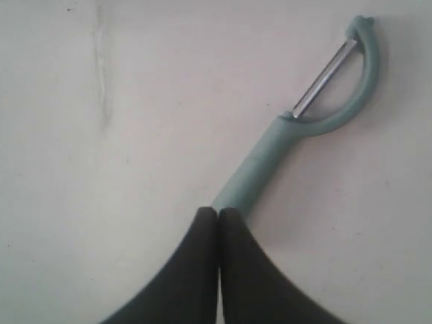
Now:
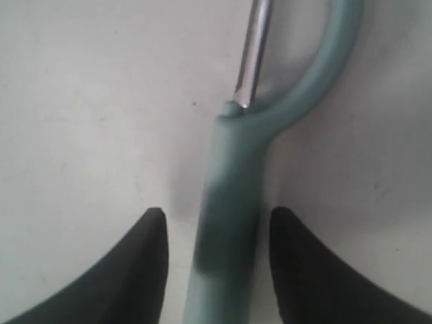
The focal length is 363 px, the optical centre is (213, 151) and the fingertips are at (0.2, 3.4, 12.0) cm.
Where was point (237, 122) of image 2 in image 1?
[288, 122]
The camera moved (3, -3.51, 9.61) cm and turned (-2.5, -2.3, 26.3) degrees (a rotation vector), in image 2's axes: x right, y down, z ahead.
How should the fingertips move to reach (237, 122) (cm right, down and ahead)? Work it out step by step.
In image 1: (288, 122)
Lens distortion: small
Without the rotation = (288, 122) rotated by (2.5, 2.3, -26.3) degrees = (279, 72)
Shift in y = 72 - 122 = -50 px
Pixels from centre = 72 - 151 = -79 px
Depth = (focal length · move down - pixels from centre · move ahead) / shift = (363 · (-3.51) - (-79) · 9.61) / (-50) = (-1274.13 - (-759.19)) / (-50) = -514.94 / (-50) = 10.3 cm
Right of the camera = (x - centre x) · depth / focal length = (237 - 213) · 10.3 / 363 = 0.7 cm
Down from the camera = (y - centre y) · depth / focal length = (122 - 151) · 10.3 / 363 = -0.8 cm
From the fingertips = (right, down, depth) - fingertips = (0.7, -0.8, 10.3) - (0.2, 3.4, 12.0) = (0.5, -4.2, -1.7) cm
Between the fingers? no
